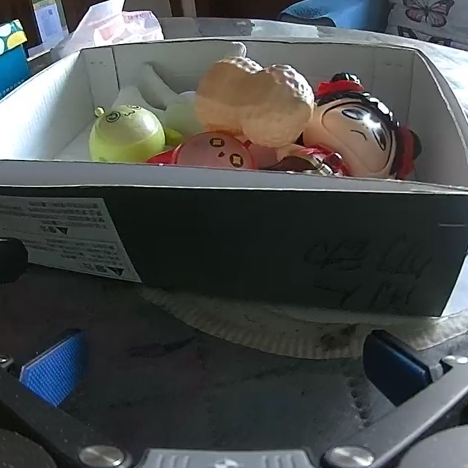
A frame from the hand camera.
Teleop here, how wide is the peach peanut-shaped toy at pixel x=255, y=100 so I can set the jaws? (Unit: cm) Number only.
3.7

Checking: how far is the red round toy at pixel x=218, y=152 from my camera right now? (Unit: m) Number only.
0.205

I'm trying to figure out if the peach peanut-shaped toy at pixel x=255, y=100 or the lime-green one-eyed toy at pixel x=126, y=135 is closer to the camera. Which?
peach peanut-shaped toy

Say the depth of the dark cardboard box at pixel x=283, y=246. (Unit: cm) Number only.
16.4

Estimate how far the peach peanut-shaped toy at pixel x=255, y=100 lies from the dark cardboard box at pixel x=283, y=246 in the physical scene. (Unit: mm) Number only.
77

